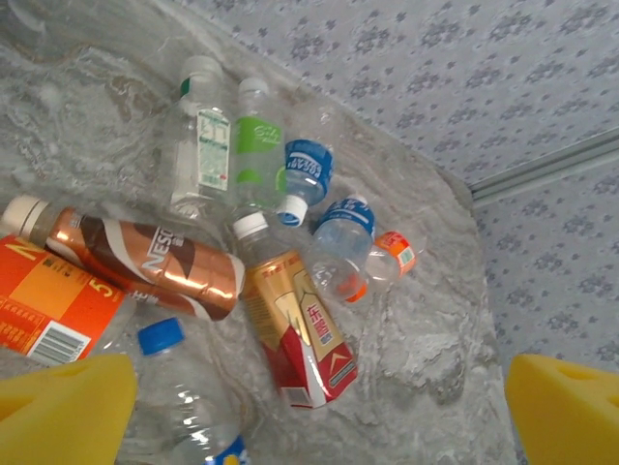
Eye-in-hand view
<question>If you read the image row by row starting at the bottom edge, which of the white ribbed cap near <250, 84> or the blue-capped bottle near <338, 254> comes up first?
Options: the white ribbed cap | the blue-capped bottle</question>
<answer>the blue-capped bottle</answer>
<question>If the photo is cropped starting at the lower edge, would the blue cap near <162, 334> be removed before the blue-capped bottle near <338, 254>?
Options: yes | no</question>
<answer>yes</answer>
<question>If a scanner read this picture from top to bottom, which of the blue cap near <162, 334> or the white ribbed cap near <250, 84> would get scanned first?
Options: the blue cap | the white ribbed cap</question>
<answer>the white ribbed cap</answer>
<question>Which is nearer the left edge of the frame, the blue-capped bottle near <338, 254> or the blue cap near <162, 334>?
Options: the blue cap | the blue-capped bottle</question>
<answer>the blue cap</answer>
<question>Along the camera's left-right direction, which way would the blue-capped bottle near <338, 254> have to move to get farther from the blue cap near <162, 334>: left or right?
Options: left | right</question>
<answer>right</answer>
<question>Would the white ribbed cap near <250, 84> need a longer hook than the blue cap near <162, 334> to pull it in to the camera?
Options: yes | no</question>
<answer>yes</answer>
